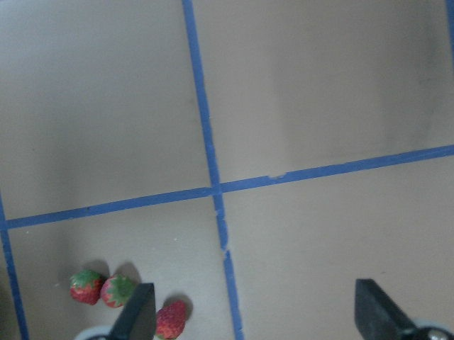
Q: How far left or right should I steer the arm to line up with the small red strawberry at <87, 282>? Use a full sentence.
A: The off-center distance of the small red strawberry at <87, 282> from the gripper centerline is 15 cm to the left.
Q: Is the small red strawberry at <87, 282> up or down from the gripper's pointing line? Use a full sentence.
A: In the gripper frame, pointing straight at the small red strawberry at <87, 282> requires the gripper to move down.
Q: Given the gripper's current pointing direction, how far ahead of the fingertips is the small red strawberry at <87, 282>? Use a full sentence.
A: Along the gripper's pointing direction, the small red strawberry at <87, 282> lies ahead of the fingertips by 16 cm.
